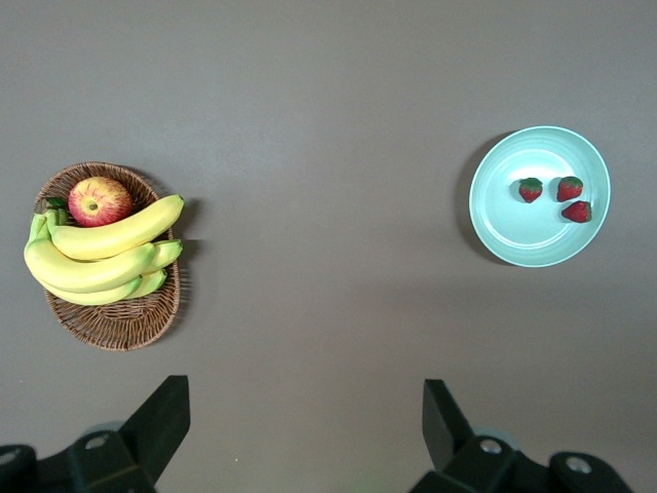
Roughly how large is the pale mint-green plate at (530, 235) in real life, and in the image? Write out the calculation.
Actual size ≈ 19.6 cm
Opposite edges: (469, 196), (610, 196)
Apparent size = 610 − 469 = 141 px
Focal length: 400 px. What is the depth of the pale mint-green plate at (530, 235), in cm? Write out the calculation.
Distance from the camera = focal length × actual size ÷ apparent size = 400 × 19.6 ÷ 141 = 55.6 cm
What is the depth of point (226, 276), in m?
0.608
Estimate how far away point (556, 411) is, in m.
0.636
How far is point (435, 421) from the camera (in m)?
0.131
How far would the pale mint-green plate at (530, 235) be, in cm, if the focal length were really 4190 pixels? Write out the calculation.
Distance from the camera = focal length × actual size ÷ apparent size = 4190 × 19.6 ÷ 141 = 582.4 cm
